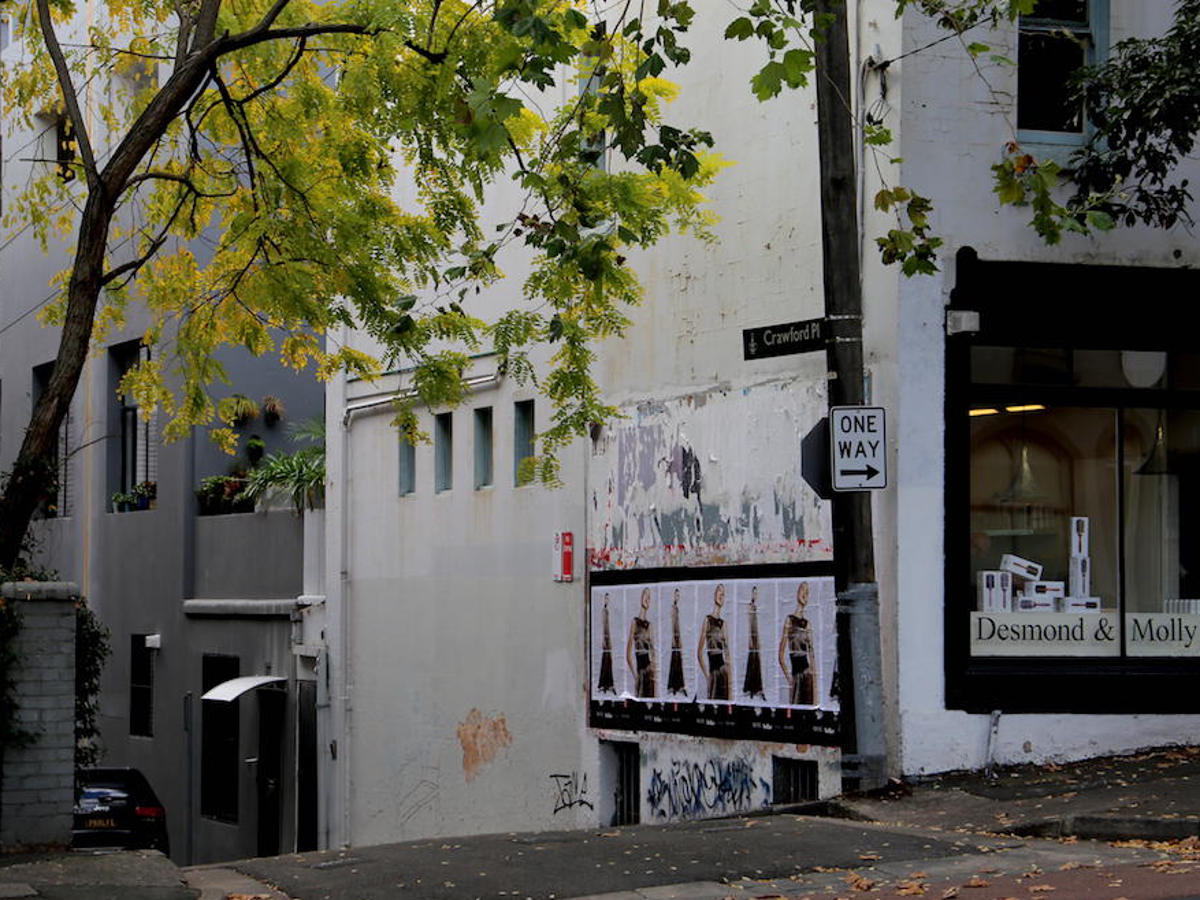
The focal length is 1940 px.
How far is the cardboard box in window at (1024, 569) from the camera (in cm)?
1612.5
